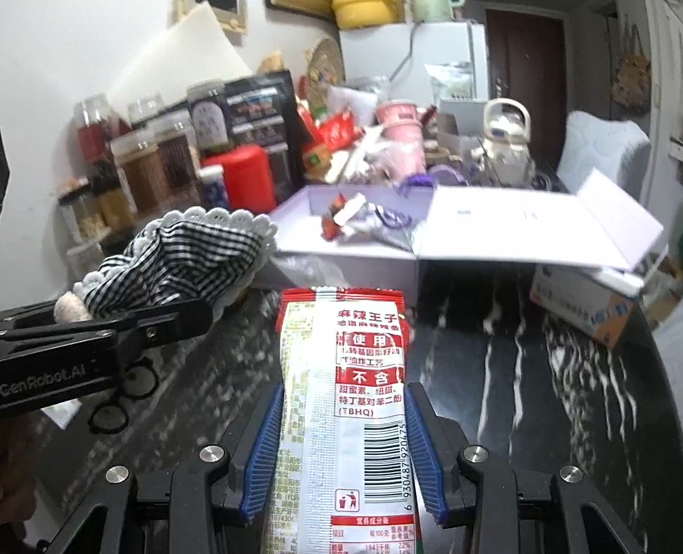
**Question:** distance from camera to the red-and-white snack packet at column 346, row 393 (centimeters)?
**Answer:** ~11.4cm.

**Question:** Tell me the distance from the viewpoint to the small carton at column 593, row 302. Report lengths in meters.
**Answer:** ~0.256m.

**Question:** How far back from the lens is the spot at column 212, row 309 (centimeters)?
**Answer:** ~15.4cm.

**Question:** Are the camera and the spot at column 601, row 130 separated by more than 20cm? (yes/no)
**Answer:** Yes.

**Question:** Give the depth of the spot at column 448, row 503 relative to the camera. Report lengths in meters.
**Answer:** ~0.059m.

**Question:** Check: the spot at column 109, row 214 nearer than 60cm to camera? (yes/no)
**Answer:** Yes.

